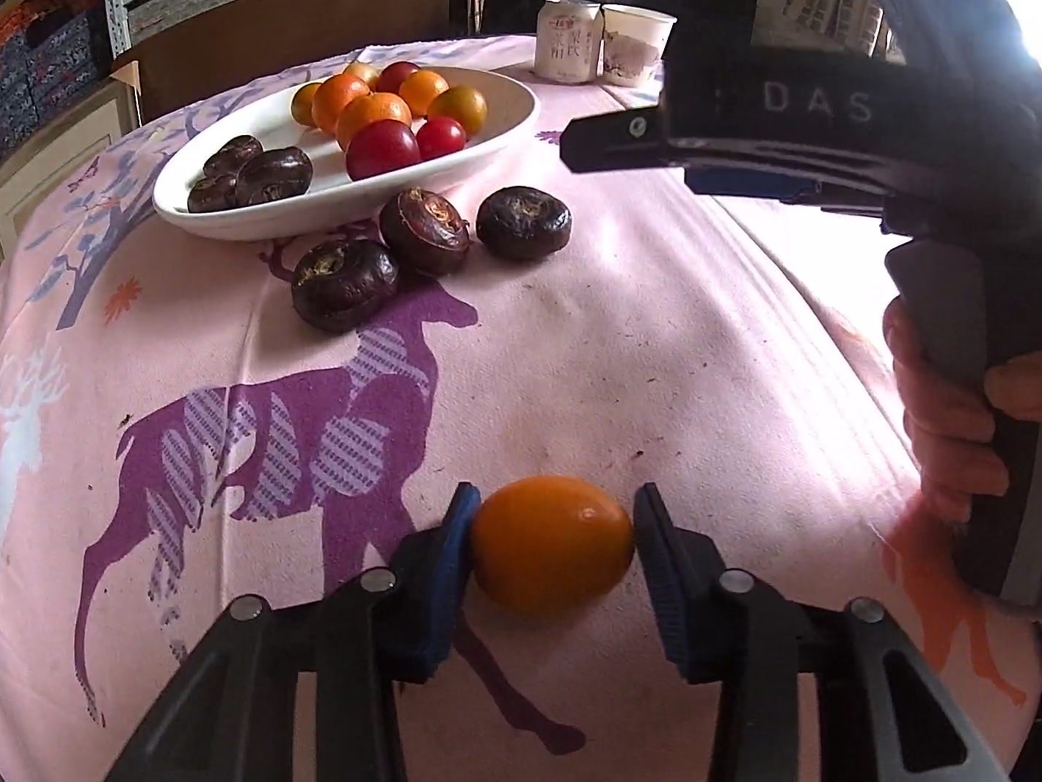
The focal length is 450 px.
[request] is the orange at <552, 539> down or up from the white plate at <335, 197> in the frame
[reply] down
[request] Quick one: is the dark brown wrinkled fruit at <343, 284> closer to the lens than the orange at <552, 539>, or farther?
[reply] farther
[request] To put the orange at <552, 539> where the white plate at <335, 197> is, should it go right or left in the photo?
[reply] left
[request] Does the orange at <552, 539> come in wider than 6cm? Return a boolean.
[reply] false
[request] Please say whether the orange at <552, 539> appears left or right of the dark brown wrinkled fruit at <343, 284> in the photo.
[reply] right
